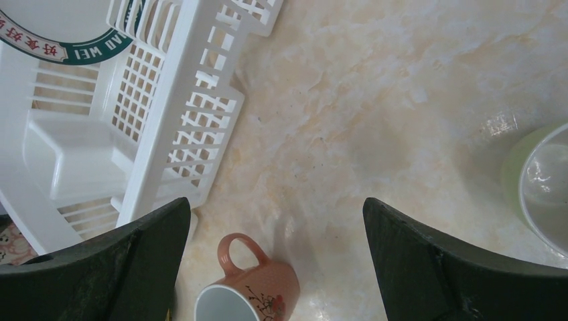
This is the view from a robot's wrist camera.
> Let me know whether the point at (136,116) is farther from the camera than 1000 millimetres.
No.
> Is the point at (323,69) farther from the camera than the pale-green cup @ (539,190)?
Yes.
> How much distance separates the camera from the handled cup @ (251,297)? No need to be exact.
253 millimetres.
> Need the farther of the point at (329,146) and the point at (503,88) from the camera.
The point at (329,146).
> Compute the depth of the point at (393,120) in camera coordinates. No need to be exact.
283 millimetres.
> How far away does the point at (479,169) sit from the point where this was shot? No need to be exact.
252 millimetres.
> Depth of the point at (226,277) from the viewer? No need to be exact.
281 millimetres.
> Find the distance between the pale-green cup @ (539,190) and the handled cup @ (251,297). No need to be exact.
252 millimetres.
